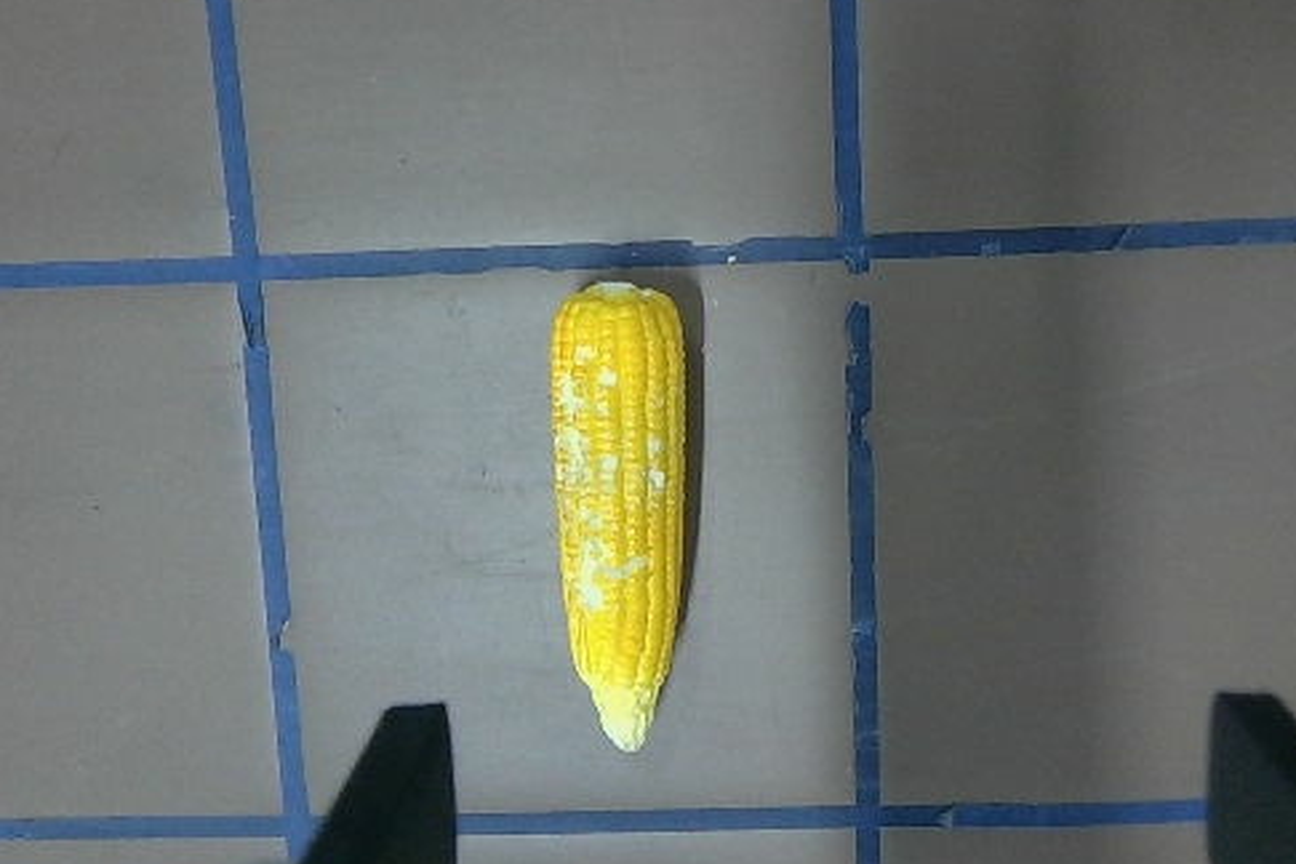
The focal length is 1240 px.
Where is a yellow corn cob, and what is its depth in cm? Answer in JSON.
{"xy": [620, 393], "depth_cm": 43.9}
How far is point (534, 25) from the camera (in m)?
0.471
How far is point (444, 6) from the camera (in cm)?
47.1
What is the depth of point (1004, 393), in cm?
48.7
